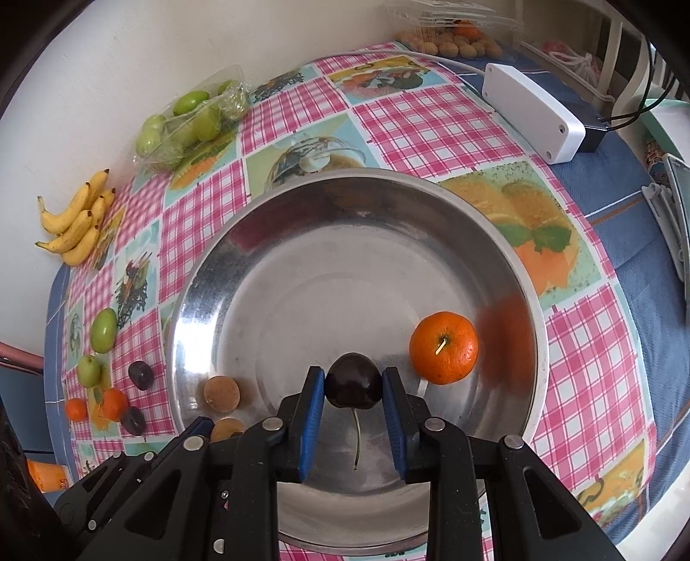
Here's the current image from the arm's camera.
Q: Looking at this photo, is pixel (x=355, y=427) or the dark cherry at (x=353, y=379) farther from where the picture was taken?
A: pixel (x=355, y=427)
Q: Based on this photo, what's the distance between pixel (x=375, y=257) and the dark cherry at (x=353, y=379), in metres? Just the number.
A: 0.086
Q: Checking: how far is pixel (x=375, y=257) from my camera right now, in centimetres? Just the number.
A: 17.0
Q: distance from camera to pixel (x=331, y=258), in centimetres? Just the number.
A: 17.7
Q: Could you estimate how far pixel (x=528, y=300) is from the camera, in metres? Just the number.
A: 0.111
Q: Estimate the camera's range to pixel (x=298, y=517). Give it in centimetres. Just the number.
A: 12.2
